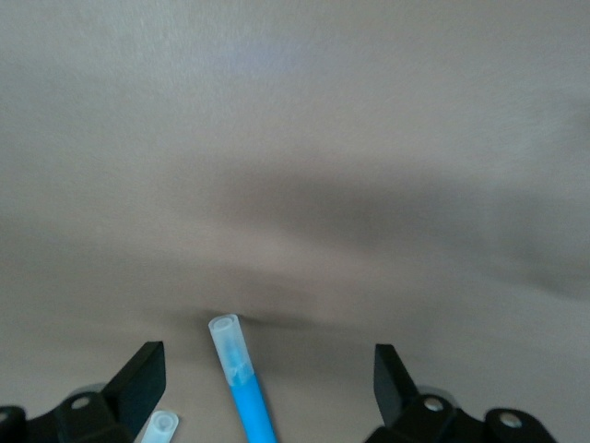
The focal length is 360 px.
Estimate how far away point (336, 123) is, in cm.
16.4
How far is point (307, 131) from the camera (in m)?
0.165
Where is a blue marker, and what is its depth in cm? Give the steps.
Pixel: (241, 392)
Edge pixels: (229, 386), (257, 376)
Apparent size = √((257 - 229)² + (386 - 376)²) = 30 px
Physical size ≈ 1.5 cm
Distance from the camera = focal length × physical size / apparent size = 360 × 1.5 / 30 = 18.0 cm
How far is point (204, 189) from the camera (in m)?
0.172
